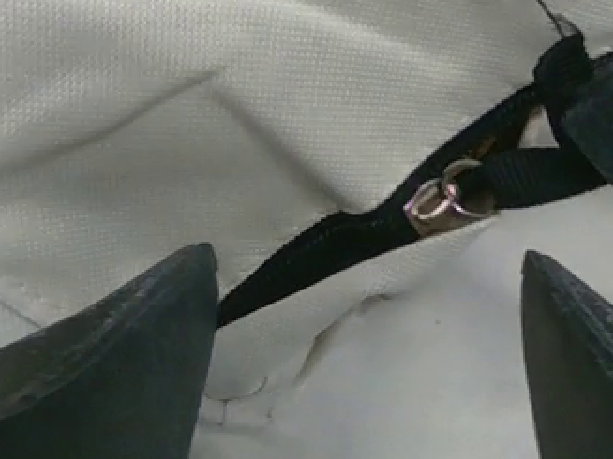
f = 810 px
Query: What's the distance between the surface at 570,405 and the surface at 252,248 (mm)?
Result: roughly 76 mm
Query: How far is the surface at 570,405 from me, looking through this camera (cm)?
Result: roughly 9.8 cm
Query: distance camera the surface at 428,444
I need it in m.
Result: roughly 0.217 m
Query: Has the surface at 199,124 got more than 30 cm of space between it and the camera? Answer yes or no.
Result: no
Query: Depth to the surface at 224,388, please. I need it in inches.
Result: roughly 7.4 in
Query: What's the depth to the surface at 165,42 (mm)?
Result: roughly 130 mm
